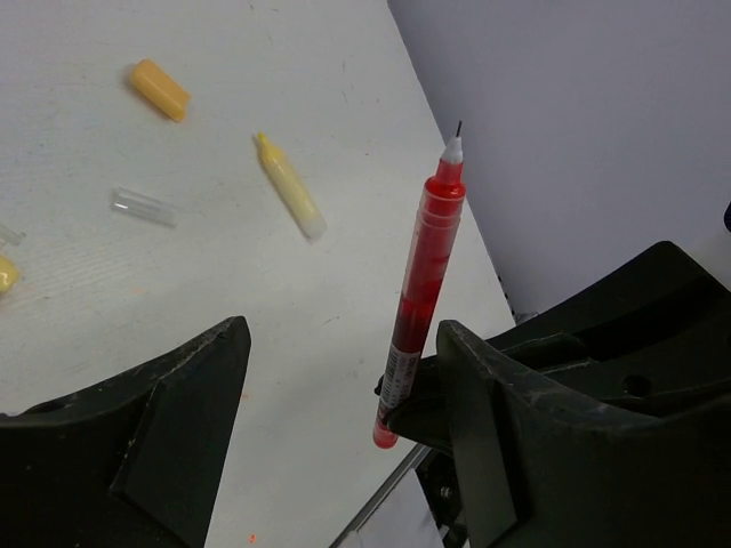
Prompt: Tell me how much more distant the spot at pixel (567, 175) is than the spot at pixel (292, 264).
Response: From the camera, the spot at pixel (567, 175) is more distant than the spot at pixel (292, 264) by 23.0 centimeters.

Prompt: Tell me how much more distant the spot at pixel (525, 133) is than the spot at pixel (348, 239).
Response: From the camera, the spot at pixel (525, 133) is more distant than the spot at pixel (348, 239) by 18.1 centimeters.

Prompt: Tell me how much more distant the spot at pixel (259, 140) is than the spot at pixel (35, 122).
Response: From the camera, the spot at pixel (259, 140) is more distant than the spot at pixel (35, 122) by 12.0 centimeters.

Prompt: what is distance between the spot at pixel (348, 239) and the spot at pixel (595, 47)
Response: The spot at pixel (348, 239) and the spot at pixel (595, 47) sit about 40.9 centimeters from each other.

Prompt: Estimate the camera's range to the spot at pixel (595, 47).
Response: By my estimate, the spot at pixel (595, 47) is 55.5 centimeters from the camera.

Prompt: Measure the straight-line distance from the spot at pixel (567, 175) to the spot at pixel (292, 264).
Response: Going straight from the spot at pixel (567, 175) to the spot at pixel (292, 264) covers 43.8 centimeters.

